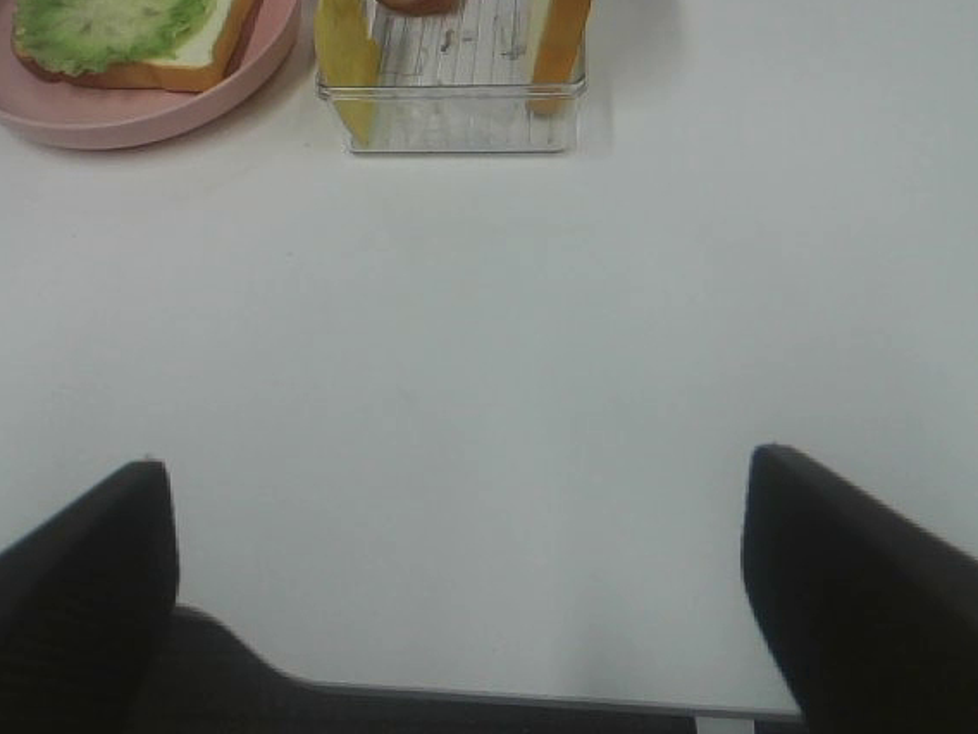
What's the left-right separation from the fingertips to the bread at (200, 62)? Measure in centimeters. left by 12.8 cm
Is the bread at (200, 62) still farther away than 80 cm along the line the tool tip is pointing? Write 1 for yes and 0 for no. 0
